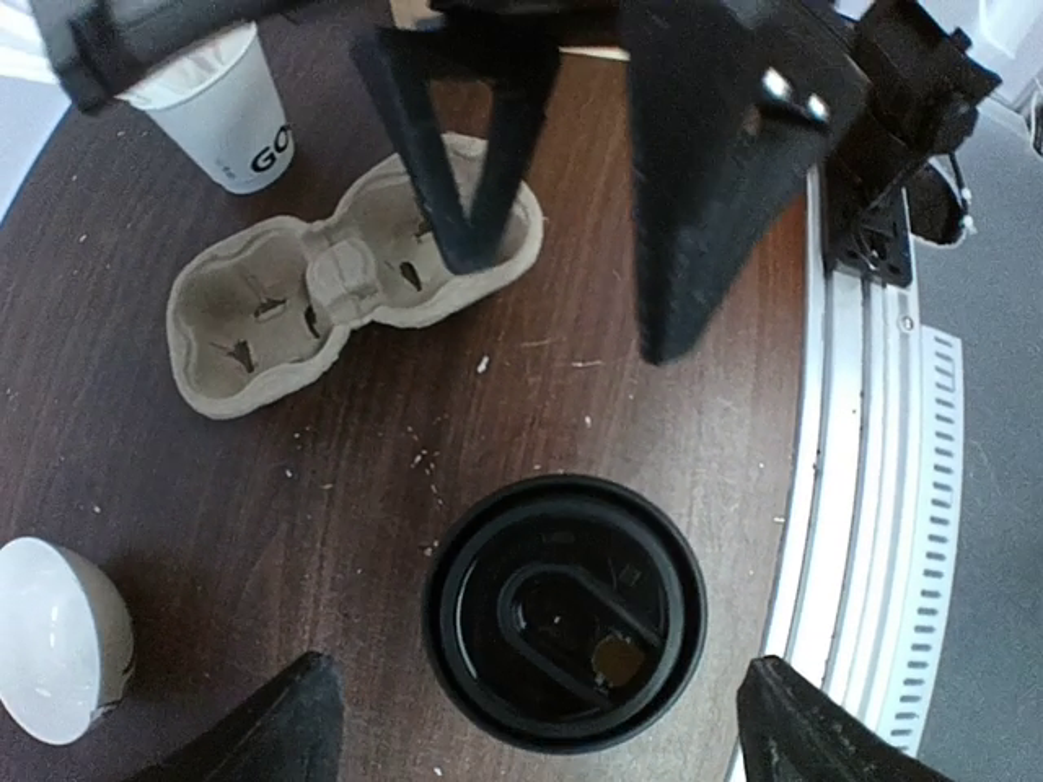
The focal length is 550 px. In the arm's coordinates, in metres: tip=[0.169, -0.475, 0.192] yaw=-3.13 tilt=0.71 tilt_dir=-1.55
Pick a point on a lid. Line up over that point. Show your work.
Lid: pixel (566, 595)
Spot straight below the gripper: (543, 647)
Offset right in the picture ≈ 0.007 m
Offset up in the picture ≈ 0.015 m
Picture right, in the arm's axes = (cos(yaw), sin(yaw)) = (cos(-3.13), sin(-3.13)) = (-1.000, -0.012)
Picture up, in the arm's axes = (-sin(yaw), cos(yaw)) = (0.012, -1.000)
Move = offset right × picture right + offset up × picture up = 0.007 × (-1.000, -0.012) + 0.015 × (0.012, -1.000) = (-0.007, -0.015) m
Goal = tip + move = (0.169, -0.475) + (-0.007, -0.015) = (0.162, -0.490) m
Distance to move = √((-0.007)² + (-0.015)²) = 0.017 m
Lined up before moving (within 0.02 m)? 0.017 < 0.02, so yes
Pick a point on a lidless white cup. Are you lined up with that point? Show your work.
Lidless white cup: pixel (215, 101)
Spot straight below the gripper: (543, 647)
Offset right in the picture ≈ -0.183 m
Offset up in the picture ≈ 0.254 m
Picture right, in the arm's axes = (cos(yaw), sin(yaw)) = (cos(-3.13), sin(-3.13)) = (-1.000, -0.012)
Picture up, in the arm's axes = (-sin(yaw), cos(yaw)) = (0.012, -1.000)
Move = offset right × picture right + offset up × picture up = -0.183 × (-1.000, -0.012) + 0.254 × (0.012, -1.000) = (0.186, -0.252) m
Goal = tip + move = (0.169, -0.475) + (0.186, -0.252) = (0.355, -0.727) m
Distance to move = √(0.186² + (-0.252)²) = 0.313 m
Lined up (within 0.02 m)? 0.313 ≥ 0.02, so no
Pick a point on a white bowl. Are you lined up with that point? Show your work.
White bowl: pixel (82, 628)
Spot straight below the gripper: (543, 647)
Offset right in the picture ≈ -0.233 m
Offset up in the picture ≈ -0.028 m (as if seen from straight overhead; perspective puts the point's pixel above the landing spot)
Picture right, in the arm's axes = (cos(yaw), sin(yaw)) = (cos(-3.13), sin(-3.13)) = (-1.000, -0.012)
Picture up, in the arm's axes = (-sin(yaw), cos(yaw)) = (0.012, -1.000)
Move = offset right × picture right + offset up × picture up = -0.233 × (-1.000, -0.012) + (-0.028) × (0.012, -1.000) = (0.233, 0.031) m
Goal = tip + move = (0.169, -0.475) + (0.233, 0.031) = (0.402, -0.444) m
Distance to move = √(0.233² + 0.031²) = 0.235 m
Lined up (within 0.02 m)? 0.235 ≥ 0.02, so no
